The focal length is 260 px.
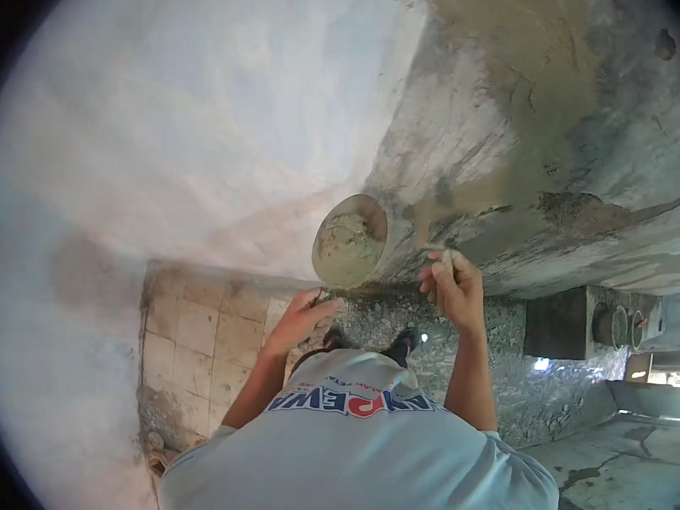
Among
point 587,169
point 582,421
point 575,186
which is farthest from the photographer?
point 582,421

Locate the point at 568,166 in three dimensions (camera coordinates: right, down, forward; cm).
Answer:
(35.7, -14.9, 27.7)

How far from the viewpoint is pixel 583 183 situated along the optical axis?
30.1 cm

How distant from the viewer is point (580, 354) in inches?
35.70

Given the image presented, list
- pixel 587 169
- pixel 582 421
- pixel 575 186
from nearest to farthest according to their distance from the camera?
pixel 587 169 < pixel 575 186 < pixel 582 421

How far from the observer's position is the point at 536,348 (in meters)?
1.231

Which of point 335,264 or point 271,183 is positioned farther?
point 271,183

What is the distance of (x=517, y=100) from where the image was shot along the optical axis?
21.4 centimetres

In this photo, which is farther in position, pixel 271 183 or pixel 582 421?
pixel 582 421

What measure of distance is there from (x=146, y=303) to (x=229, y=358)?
718 mm

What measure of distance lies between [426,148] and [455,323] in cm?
27.8

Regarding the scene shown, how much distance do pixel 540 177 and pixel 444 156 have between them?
0.605ft

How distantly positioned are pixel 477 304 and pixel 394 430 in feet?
0.814

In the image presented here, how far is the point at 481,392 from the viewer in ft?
1.134

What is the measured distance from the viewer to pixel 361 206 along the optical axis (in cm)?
44.4

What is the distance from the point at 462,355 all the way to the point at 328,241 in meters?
0.292

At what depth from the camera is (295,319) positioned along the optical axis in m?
0.409

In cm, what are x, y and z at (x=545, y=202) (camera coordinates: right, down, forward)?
(42.0, -11.4, 40.9)

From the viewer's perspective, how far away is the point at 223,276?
149.9cm

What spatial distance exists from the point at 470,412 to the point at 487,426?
0.169 ft

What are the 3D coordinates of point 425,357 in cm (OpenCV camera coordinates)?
(50.0, 61.0, 141.5)

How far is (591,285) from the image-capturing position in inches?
36.68
